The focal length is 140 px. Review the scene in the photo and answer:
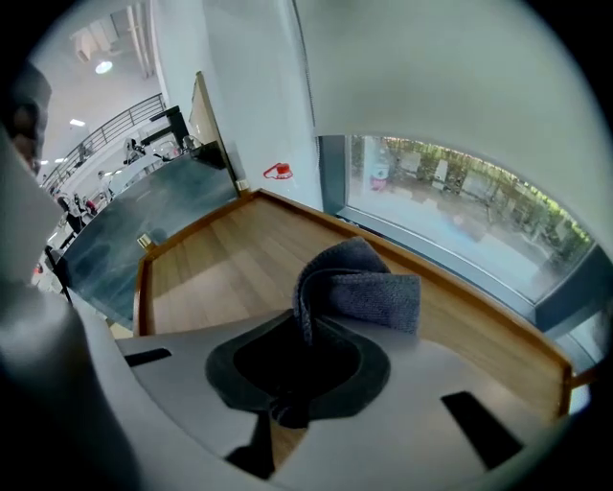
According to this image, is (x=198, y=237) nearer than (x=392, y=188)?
Yes

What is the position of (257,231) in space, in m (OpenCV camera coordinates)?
(-0.077, -0.016, 0.222)

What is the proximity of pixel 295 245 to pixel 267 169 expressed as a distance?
10.16 inches

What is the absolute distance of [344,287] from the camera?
101 millimetres

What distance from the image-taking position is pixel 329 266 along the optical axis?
0.343ft

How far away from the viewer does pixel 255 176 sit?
33.2cm

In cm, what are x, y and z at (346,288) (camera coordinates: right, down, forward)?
(3.0, 3.4, 10.0)

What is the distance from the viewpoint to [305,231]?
0.208 metres

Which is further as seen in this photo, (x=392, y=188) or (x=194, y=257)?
(x=392, y=188)

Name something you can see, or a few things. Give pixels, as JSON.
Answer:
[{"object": "cloth", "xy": [368, 288]}]

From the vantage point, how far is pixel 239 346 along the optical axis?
5.6cm

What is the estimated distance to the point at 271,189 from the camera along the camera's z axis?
1.135ft

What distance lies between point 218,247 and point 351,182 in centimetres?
55.3

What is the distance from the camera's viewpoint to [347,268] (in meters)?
0.104

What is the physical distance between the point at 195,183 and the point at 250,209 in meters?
0.135

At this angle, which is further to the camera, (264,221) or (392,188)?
(392,188)

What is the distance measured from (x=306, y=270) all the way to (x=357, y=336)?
5.4cm

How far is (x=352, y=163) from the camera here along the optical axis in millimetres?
515
